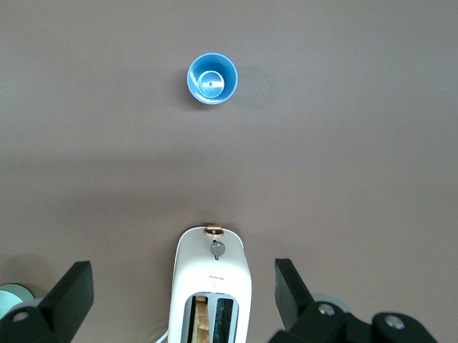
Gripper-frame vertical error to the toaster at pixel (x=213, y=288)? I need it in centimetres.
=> You'd move 19.3 cm down.
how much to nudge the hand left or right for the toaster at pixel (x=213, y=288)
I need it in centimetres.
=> 2.8 cm right, approximately.
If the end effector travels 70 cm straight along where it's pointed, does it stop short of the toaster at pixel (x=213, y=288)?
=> no
